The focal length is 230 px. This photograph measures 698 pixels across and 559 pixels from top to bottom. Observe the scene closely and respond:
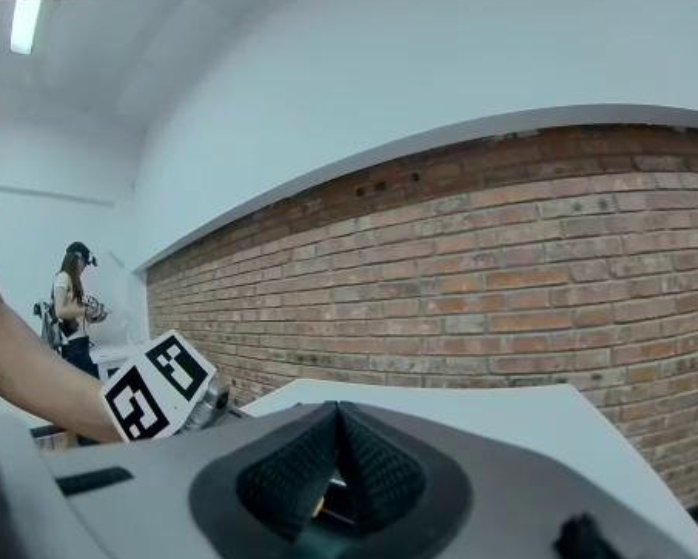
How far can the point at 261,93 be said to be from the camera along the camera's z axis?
0.864m

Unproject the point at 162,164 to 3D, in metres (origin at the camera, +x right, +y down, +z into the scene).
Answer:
(-1.429, -0.920, 1.398)

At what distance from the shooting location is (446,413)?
0.456 m

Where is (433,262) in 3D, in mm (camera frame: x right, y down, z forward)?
(249, -51, 664)

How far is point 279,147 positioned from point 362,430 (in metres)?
0.932

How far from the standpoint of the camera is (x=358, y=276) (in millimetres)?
779

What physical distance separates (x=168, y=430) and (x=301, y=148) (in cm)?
83.3

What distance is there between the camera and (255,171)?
842mm

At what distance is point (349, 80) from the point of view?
65.4 centimetres

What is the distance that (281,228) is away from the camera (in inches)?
37.55

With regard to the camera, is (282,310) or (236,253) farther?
(236,253)

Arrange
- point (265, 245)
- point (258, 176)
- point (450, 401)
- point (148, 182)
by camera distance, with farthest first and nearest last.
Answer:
point (148, 182)
point (265, 245)
point (258, 176)
point (450, 401)

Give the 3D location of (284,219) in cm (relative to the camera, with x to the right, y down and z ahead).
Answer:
(-27.2, -25.6, 94.7)

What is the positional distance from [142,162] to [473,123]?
2819 mm

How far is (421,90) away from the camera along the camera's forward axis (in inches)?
21.51

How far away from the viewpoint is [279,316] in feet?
3.103

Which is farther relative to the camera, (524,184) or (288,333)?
(288,333)

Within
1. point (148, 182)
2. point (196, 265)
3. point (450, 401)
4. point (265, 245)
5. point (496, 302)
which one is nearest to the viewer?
point (450, 401)

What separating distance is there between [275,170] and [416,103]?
0.523 metres

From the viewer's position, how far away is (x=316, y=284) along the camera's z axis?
85.8cm

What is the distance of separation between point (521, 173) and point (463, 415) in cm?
64.6

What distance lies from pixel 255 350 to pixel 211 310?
417mm

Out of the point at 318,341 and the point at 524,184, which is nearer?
the point at 524,184
